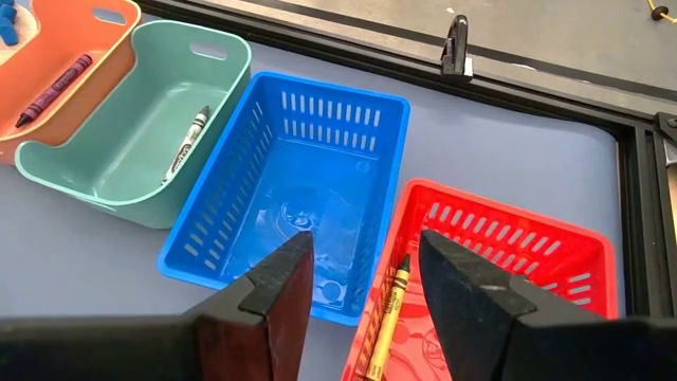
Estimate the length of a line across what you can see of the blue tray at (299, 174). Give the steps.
Real size ≈ 11.3 cm
Edges: (205, 165), (389, 216)
Apparent size = √((389 - 205)² + (216 - 165)²) = 191 px
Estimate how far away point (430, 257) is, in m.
0.098
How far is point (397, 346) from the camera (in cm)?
20.7
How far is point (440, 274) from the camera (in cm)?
9.2
